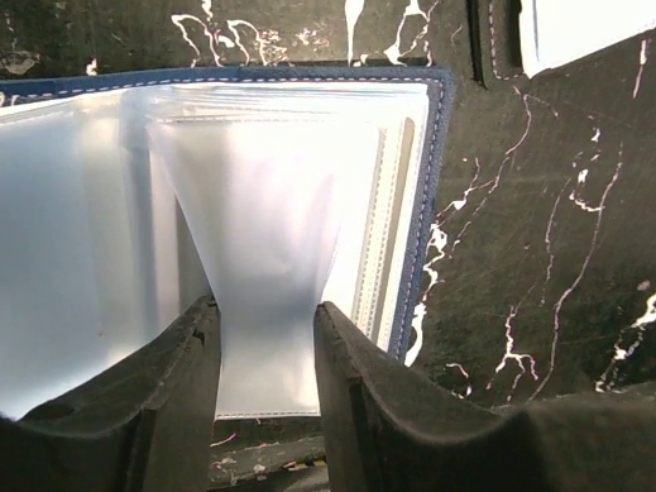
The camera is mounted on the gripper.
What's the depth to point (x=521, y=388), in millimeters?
about 234 millimeters
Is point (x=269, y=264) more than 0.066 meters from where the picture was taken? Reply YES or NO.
YES
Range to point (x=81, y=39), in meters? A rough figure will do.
about 0.12 meters
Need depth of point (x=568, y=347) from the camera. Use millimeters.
about 230 millimeters
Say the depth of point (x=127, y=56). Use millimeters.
about 125 millimeters
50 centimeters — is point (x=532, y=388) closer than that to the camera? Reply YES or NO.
YES
